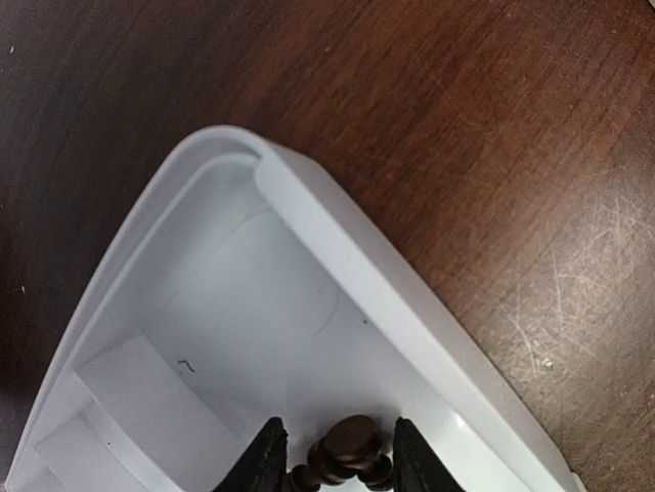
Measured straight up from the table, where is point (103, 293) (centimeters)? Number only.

4.0

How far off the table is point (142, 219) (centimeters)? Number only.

4.2

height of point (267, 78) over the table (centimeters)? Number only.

0.0

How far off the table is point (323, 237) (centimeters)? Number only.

4.2

